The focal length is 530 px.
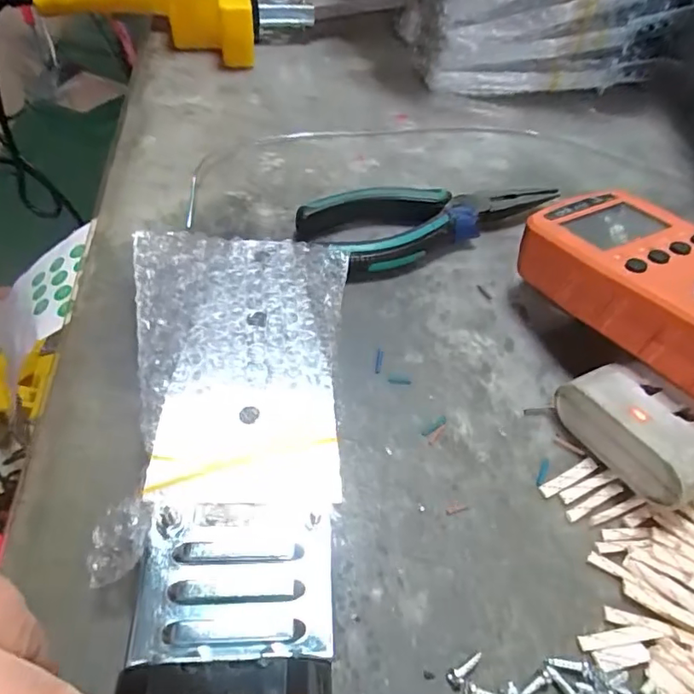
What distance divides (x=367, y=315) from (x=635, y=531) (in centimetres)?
15.0

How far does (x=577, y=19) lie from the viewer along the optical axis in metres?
0.37

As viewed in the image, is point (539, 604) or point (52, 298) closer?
point (539, 604)

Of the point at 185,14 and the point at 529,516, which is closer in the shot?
the point at 529,516

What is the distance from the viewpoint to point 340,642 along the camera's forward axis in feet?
0.61

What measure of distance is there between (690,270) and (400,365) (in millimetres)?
130

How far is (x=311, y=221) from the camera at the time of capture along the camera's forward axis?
29.1 centimetres

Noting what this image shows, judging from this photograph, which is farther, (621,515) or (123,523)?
(621,515)

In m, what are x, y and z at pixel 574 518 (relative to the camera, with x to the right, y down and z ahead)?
(0.093, 0.070, 0.216)

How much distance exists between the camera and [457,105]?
15.75 inches

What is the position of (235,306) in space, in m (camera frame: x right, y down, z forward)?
(-0.048, -0.017, 0.227)

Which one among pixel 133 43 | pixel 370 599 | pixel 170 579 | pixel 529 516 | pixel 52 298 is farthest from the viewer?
pixel 133 43

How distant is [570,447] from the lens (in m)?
0.24

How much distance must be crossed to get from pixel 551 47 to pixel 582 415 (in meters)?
0.29

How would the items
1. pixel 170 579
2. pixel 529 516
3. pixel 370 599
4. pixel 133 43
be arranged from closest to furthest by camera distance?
pixel 170 579 → pixel 370 599 → pixel 529 516 → pixel 133 43

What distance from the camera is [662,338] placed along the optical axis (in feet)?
0.70

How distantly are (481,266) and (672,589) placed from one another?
0.574 feet

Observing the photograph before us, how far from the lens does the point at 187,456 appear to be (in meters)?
0.18

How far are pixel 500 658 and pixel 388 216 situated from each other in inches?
8.74

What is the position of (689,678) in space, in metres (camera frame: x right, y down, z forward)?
(0.116, 0.112, 0.180)

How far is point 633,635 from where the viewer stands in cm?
19.0

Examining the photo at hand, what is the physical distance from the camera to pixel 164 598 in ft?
0.51

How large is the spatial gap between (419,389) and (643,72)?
0.34 m
